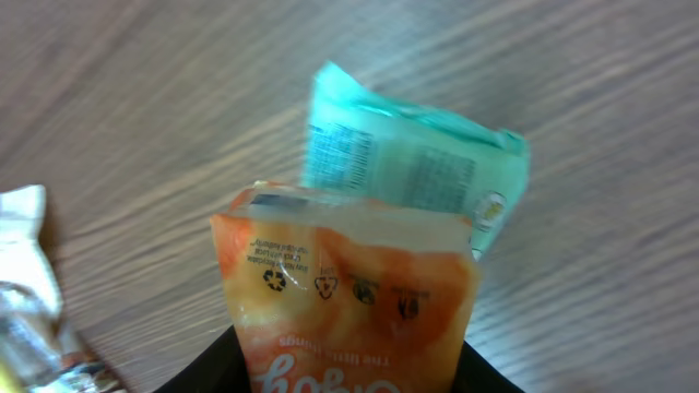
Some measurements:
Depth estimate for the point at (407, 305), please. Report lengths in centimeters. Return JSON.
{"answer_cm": 6.3}

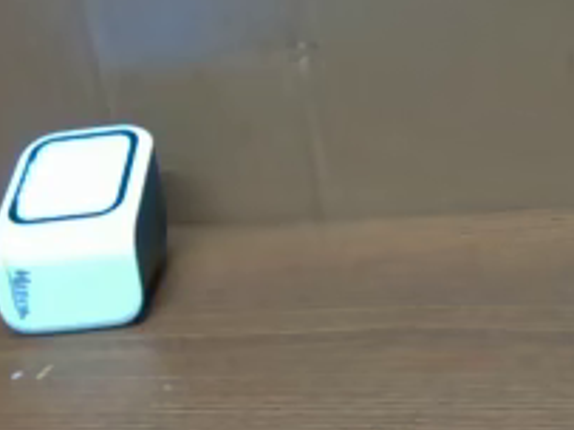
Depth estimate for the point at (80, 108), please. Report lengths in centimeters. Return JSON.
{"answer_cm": 68.0}

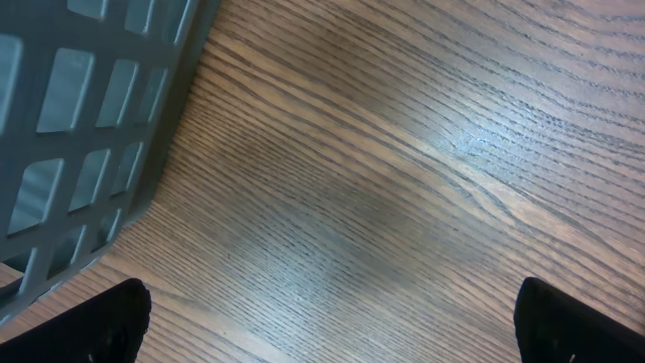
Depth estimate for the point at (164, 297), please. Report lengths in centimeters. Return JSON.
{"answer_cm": 22.4}

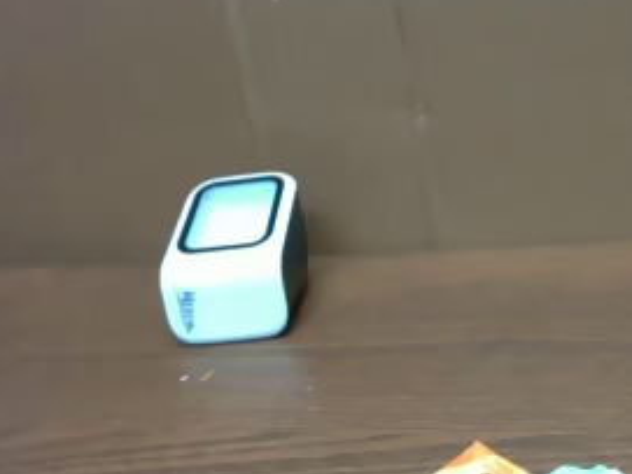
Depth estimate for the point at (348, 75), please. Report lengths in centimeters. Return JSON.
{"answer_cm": 62.2}

